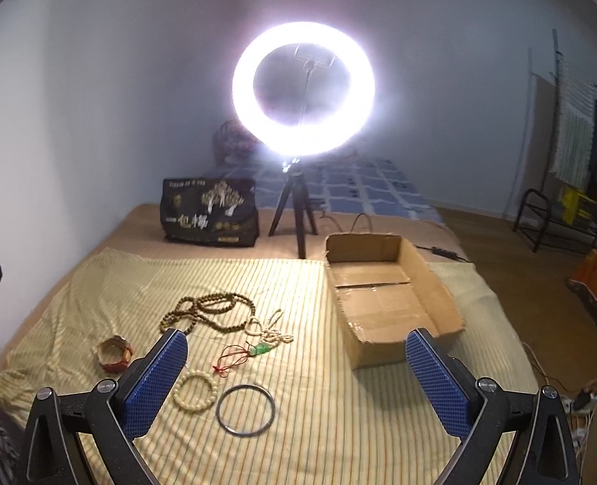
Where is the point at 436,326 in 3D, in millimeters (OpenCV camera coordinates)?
(217, 130, 352)

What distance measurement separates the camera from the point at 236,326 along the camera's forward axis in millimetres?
358

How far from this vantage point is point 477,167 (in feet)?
5.062

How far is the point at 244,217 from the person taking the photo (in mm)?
543

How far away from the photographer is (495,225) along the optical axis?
1.563m

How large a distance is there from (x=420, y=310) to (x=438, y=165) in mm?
1599

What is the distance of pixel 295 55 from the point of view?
1.216 ft

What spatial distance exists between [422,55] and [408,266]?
1.610 metres

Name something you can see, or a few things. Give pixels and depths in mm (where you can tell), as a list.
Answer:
- clothes rack (589,152)
- box (387,299): 418 mm
- lit ring light (303,90)

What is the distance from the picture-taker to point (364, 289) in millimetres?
438

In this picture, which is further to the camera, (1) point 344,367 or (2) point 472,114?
(2) point 472,114

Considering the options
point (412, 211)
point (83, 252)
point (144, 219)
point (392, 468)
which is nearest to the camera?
point (392, 468)

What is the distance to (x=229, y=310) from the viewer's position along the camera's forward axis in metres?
0.393

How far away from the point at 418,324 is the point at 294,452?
0.262m

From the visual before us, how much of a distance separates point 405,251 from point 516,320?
0.805 metres

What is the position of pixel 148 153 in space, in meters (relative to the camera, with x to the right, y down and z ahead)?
(-0.512, -0.311, 0.751)

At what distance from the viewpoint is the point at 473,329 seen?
0.349 meters

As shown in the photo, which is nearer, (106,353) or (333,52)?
(106,353)
